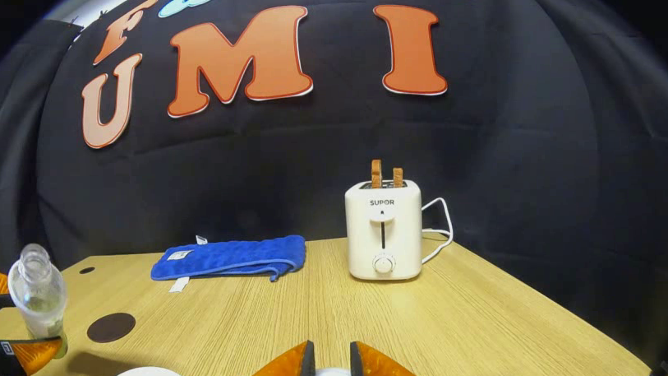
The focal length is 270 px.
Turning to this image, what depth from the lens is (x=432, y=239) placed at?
2.024 feet

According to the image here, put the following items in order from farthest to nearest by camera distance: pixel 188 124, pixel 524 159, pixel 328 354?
pixel 188 124, pixel 524 159, pixel 328 354

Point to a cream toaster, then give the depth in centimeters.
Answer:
(384,231), 40.3 centimeters

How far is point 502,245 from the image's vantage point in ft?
1.918

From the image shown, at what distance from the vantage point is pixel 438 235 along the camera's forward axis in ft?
2.088

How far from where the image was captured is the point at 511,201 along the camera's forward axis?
56.7 centimetres

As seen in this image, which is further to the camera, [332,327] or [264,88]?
[264,88]

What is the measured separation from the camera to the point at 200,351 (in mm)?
225

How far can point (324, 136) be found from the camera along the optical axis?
2.028 ft

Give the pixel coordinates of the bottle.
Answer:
[37,292]

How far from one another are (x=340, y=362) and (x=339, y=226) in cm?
46.6

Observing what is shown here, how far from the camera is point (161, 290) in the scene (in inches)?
15.84

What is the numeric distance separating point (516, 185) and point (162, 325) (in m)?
0.804

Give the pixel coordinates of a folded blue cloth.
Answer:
(232,257)

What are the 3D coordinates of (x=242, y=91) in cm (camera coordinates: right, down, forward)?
(-21.6, -27.5, 58.1)

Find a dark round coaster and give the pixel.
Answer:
[111,327]

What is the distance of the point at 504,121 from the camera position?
571 mm

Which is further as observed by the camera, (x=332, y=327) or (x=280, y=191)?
(x=280, y=191)

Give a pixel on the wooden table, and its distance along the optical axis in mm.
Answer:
(499, 336), 207 mm

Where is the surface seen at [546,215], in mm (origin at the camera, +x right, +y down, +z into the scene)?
(524, 47, 490)

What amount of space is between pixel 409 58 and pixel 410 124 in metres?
0.196

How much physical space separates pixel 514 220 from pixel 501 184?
11.1 cm
